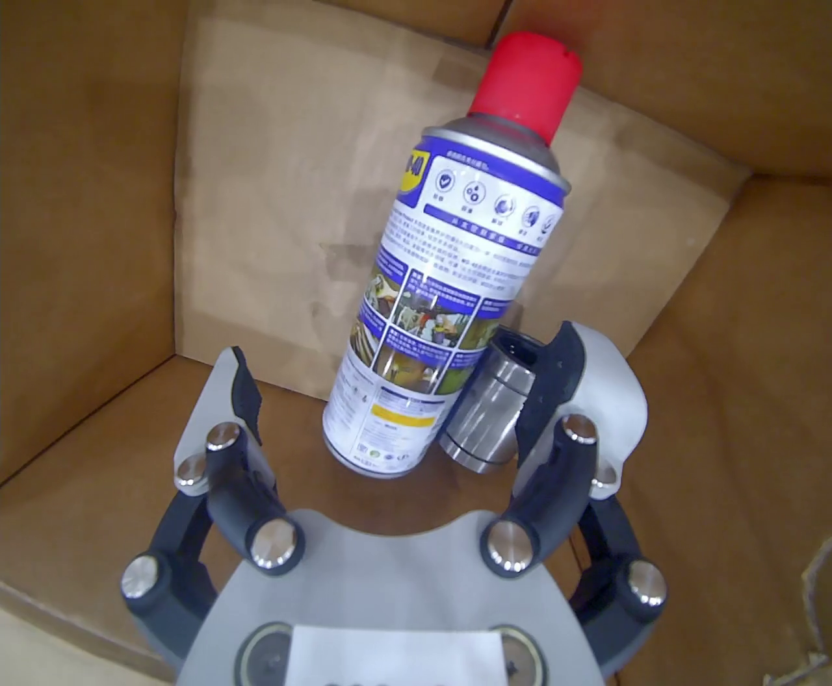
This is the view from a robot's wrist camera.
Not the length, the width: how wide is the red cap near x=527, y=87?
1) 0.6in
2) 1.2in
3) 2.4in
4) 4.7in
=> 2
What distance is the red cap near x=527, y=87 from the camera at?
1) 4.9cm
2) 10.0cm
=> 2
